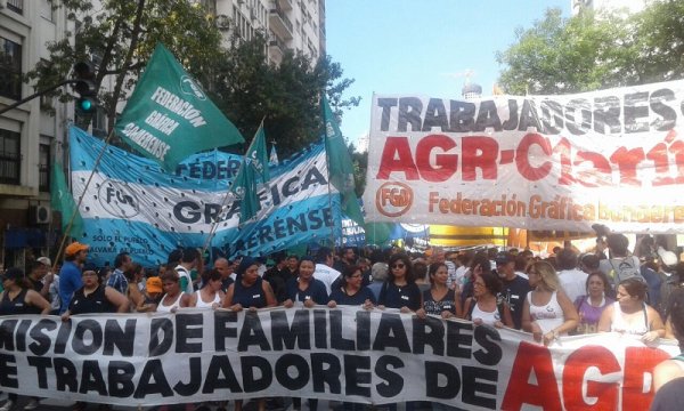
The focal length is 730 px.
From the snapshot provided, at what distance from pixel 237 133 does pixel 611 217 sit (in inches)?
178

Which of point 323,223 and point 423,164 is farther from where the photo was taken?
point 323,223

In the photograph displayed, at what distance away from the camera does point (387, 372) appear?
6.70m

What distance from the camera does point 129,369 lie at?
23.0 feet

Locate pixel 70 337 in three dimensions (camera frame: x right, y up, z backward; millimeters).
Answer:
(-2675, -1295, -7191)

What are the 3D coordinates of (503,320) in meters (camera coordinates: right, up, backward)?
(1.49, -1.06, -6.75)

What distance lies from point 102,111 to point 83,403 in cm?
2222

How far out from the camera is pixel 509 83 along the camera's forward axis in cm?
3906

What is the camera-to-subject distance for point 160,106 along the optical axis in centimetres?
909

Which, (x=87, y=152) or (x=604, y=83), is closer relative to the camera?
(x=87, y=152)

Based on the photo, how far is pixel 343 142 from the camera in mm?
11367

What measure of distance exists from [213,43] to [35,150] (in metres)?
7.67

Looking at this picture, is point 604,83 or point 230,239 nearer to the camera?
point 230,239

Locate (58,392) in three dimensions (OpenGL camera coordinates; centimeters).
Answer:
(-277, -182, -714)

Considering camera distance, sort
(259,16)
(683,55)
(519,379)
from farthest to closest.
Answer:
(259,16) → (683,55) → (519,379)

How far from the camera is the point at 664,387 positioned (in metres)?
2.78

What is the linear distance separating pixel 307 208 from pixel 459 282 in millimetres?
2773

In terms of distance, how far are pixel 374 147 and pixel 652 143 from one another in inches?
117

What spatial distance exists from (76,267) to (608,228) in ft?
19.7

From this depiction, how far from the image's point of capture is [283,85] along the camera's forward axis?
30266 millimetres

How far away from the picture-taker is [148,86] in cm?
916

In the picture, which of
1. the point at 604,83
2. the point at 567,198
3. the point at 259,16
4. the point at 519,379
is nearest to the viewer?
the point at 519,379

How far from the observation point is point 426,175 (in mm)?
8242
